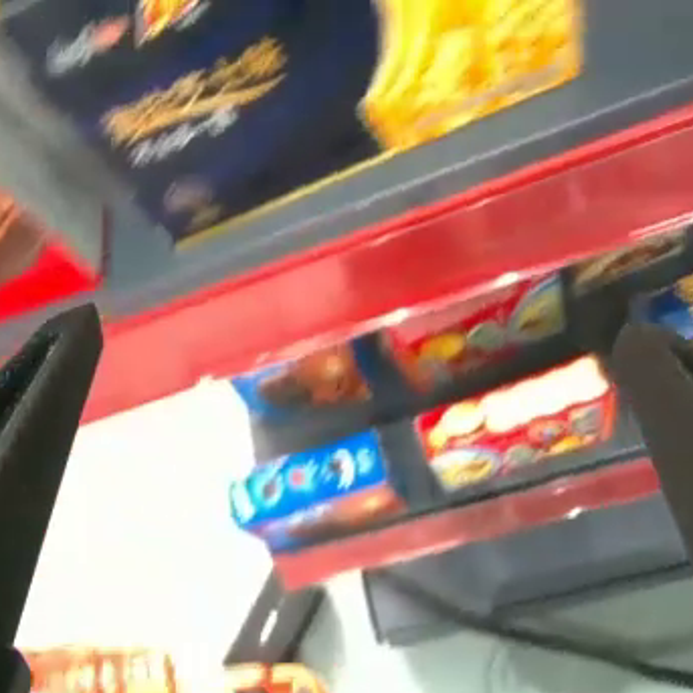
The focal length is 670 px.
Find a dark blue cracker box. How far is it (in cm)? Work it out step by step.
Location: (316, 493)
Opposite edges: (235, 518), (386, 472)
Size in the image = sqrt((386 - 235)**2 + (518 - 472)**2) = 158 px
Real size ~ 12.7 cm
Distance from the camera = focal length * real size / size in the image = 670 * 12.7 / 158 = 53.9 cm
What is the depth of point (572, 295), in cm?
56.3
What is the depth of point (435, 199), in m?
0.224
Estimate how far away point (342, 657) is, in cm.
97.1
